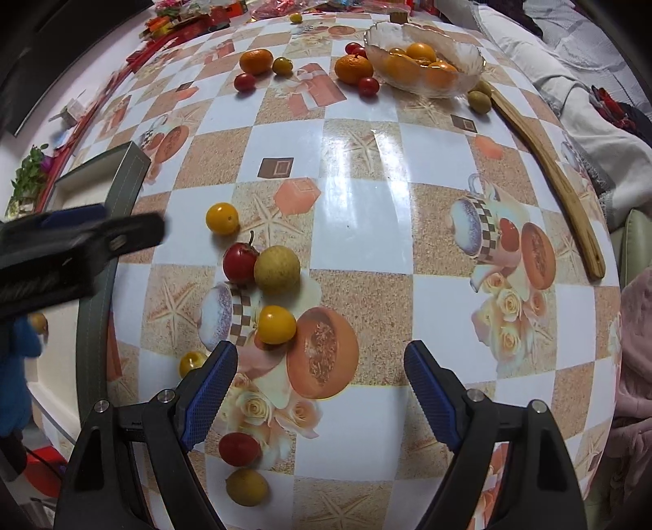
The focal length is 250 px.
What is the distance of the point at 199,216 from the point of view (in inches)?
6.68

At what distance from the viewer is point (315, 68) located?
205mm

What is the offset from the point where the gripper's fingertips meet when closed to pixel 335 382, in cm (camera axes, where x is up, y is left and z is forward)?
(-2.2, -0.8, 0.5)

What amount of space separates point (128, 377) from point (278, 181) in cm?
19.5

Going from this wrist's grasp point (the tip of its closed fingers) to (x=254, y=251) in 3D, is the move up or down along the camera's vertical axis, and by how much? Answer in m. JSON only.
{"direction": "up", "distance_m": 0.052}

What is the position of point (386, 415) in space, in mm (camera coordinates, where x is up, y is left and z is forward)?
(-79, -39, 126)

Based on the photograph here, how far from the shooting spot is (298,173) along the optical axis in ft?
0.554

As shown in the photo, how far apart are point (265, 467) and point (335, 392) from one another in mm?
71

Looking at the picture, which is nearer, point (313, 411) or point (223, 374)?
point (223, 374)

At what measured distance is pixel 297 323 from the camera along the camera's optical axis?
0.144 meters

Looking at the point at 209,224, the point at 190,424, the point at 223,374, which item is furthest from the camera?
the point at 209,224

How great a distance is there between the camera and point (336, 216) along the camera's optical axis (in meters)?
0.157

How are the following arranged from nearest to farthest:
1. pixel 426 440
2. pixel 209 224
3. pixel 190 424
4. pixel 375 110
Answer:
1. pixel 190 424
2. pixel 426 440
3. pixel 209 224
4. pixel 375 110

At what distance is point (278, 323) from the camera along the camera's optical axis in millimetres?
129

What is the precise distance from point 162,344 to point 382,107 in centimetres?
26.2

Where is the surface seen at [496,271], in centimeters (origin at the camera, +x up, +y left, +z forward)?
(0.4, -11.8, 13.8)

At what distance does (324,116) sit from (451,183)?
117 millimetres

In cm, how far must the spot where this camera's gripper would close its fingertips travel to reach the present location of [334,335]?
1.4

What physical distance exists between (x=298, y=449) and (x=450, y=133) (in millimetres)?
264

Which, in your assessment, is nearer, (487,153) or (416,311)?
(416,311)

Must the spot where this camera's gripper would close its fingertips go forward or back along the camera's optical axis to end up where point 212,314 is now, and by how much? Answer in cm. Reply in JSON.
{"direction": "forward", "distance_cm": 2.2}

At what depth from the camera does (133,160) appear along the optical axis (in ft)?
0.556

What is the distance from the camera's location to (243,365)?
14.1 cm

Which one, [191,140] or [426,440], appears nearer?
[426,440]

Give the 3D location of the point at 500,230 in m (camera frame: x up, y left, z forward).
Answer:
(0.034, -0.130, 0.144)

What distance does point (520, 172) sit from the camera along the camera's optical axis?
0.154 meters

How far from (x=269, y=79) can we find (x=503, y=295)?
0.983ft
